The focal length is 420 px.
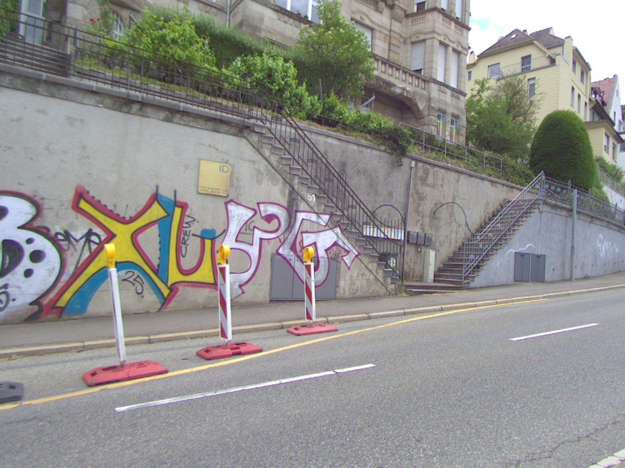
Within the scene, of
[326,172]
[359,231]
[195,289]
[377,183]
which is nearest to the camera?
[195,289]

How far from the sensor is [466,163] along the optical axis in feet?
56.8

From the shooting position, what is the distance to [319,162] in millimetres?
12557

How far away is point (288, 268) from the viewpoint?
10.3m

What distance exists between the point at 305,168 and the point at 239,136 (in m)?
3.08

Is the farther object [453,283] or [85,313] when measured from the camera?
[453,283]

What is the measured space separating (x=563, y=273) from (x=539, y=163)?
6.45m

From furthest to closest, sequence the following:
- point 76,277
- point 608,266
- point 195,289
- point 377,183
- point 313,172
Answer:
point 608,266 → point 377,183 → point 313,172 → point 195,289 → point 76,277

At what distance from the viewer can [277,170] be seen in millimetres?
10161

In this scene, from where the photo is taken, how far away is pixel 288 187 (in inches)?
406

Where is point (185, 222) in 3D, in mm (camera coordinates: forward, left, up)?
(9042, 2720, 235)

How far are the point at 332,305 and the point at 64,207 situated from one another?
5.87 meters

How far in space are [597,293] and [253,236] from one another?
11380 millimetres

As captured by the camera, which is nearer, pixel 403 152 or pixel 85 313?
pixel 85 313

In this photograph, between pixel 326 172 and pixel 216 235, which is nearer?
pixel 216 235

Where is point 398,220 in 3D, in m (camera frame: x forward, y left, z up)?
(14.50, -2.96, 0.44)

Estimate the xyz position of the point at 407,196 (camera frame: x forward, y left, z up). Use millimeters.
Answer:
(14729, -3304, 1273)

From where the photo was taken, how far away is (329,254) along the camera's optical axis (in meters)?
11.0

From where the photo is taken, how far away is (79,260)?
7953mm

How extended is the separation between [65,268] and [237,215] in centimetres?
356

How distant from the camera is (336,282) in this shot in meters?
11.1

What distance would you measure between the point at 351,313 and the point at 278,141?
5.27 meters

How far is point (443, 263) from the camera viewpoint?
626 inches
